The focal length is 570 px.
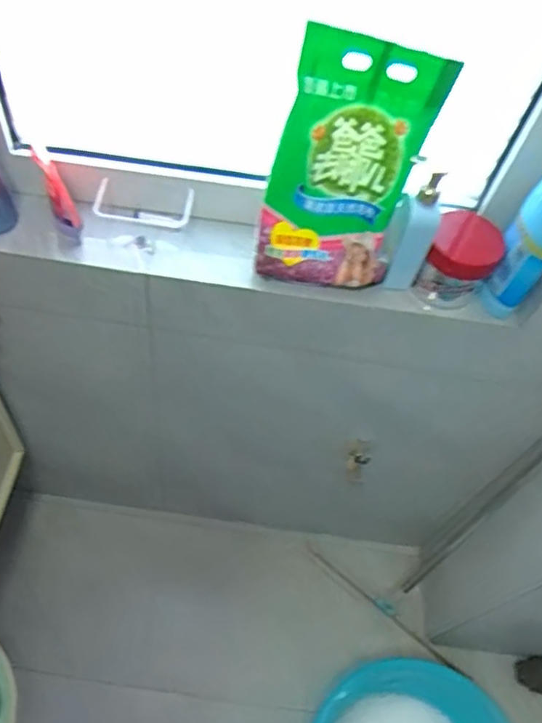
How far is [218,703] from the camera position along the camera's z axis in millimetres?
1257

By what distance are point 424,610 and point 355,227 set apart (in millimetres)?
1000

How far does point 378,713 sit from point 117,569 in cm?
68.2

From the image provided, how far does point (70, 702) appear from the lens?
119.1 centimetres

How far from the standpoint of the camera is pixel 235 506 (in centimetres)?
139.9

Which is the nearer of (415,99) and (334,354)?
(415,99)

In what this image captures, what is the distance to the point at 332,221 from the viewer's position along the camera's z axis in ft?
2.562

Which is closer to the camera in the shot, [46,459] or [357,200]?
[357,200]

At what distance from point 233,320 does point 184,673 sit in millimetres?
900

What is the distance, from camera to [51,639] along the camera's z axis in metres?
1.245

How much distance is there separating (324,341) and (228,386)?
0.211 meters

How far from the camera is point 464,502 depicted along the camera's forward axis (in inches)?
49.08

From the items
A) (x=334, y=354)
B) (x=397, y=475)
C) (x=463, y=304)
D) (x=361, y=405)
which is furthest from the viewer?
(x=397, y=475)

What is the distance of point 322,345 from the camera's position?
947 millimetres

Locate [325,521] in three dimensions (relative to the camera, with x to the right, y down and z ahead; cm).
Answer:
(13.7, 40.0, 141.7)

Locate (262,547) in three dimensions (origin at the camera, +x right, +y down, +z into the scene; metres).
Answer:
(-0.021, 0.475, 1.434)

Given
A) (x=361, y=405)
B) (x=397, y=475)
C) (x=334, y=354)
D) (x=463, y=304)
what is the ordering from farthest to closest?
(x=397, y=475), (x=361, y=405), (x=334, y=354), (x=463, y=304)

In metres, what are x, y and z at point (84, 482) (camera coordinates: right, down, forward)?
(-0.436, 0.284, 1.298)

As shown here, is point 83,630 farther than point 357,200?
Yes

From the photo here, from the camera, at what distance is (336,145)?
729mm

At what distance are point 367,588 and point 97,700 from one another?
676 mm

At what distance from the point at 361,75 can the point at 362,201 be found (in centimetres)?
14.5

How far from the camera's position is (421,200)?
28.77 inches
